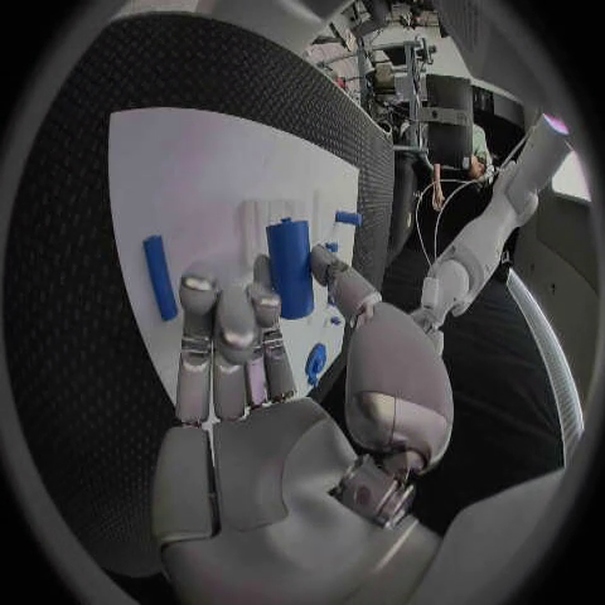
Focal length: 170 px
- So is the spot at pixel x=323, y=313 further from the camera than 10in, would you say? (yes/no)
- yes
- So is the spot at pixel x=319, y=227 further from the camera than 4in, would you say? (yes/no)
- yes
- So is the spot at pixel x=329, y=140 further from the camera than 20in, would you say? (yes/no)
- no
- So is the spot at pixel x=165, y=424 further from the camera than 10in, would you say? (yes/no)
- no
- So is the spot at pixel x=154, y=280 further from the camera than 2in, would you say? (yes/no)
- yes
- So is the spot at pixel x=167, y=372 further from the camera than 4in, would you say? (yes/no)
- yes
